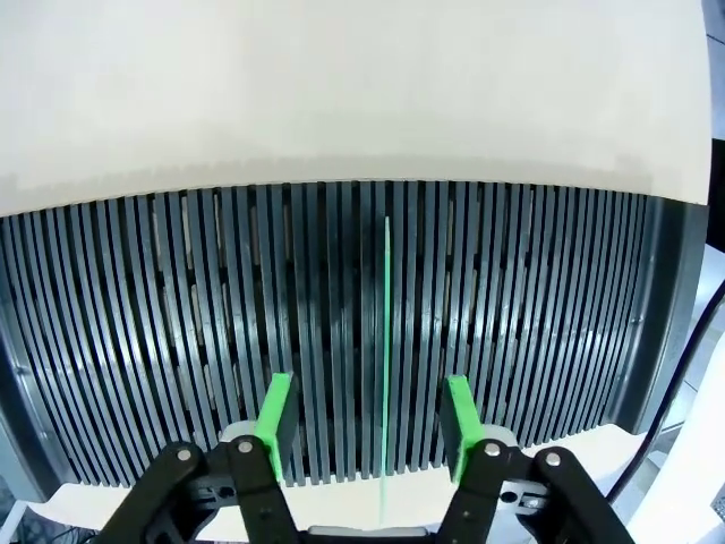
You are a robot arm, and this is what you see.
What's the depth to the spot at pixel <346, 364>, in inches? 8.2in
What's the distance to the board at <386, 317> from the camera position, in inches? 7.8in
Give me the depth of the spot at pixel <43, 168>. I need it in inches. 6.6in
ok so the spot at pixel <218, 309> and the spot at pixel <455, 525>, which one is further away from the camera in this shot the spot at pixel <218, 309>
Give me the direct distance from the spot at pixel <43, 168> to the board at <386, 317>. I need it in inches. 8.1in
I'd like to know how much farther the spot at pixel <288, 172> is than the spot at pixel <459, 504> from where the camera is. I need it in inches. 4.6in
